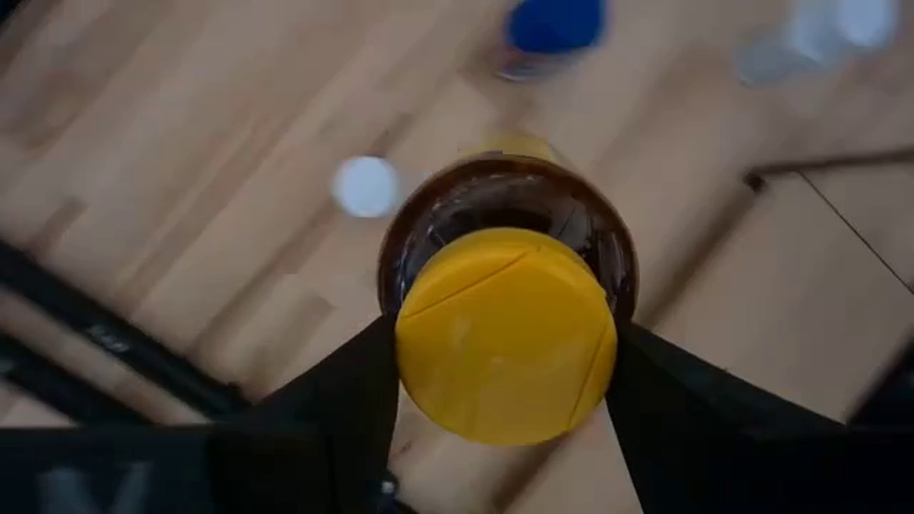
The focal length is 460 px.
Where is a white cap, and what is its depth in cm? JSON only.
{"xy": [366, 180], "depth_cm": 28.4}
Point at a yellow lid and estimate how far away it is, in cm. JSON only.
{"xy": [506, 329], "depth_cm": 8.7}
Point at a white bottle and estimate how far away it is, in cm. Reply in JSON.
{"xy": [836, 29], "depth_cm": 31.3}
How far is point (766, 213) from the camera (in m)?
0.371
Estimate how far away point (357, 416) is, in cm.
7.2
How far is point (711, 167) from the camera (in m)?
0.408
